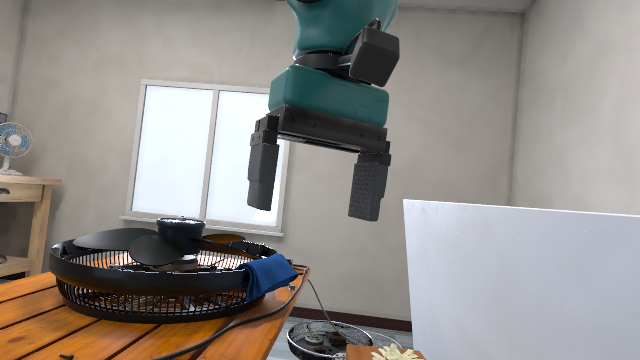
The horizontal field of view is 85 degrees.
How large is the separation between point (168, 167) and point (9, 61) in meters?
1.653

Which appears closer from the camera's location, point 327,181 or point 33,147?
point 327,181

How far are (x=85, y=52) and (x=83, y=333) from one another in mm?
3244

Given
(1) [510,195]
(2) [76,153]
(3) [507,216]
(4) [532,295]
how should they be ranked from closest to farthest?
(4) [532,295], (3) [507,216], (1) [510,195], (2) [76,153]

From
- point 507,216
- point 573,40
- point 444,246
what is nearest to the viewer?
point 507,216

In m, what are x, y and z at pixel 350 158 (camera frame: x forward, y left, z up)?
(2.755, -0.239, 0.168)

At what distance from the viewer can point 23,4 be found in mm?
3043

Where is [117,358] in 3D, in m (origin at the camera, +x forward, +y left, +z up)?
(0.456, 0.262, -0.231)

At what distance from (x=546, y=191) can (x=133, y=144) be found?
119.16 inches

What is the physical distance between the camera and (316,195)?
108.77 inches

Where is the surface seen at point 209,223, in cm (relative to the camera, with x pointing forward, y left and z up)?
(279.2, 87.6, -34.5)

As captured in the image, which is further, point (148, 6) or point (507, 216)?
point (148, 6)

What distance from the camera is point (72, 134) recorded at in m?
2.961

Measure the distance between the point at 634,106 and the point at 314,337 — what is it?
5.834 ft

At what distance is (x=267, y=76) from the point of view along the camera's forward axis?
9.335 feet

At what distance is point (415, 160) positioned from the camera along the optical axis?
8.900ft

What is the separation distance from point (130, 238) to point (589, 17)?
2416 mm

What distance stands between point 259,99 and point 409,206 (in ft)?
5.965

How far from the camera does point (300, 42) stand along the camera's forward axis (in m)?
0.286

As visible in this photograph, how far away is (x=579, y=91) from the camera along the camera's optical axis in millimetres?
1937

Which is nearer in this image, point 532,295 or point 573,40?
point 532,295

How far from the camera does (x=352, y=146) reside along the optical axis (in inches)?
11.84

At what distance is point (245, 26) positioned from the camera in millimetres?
2883
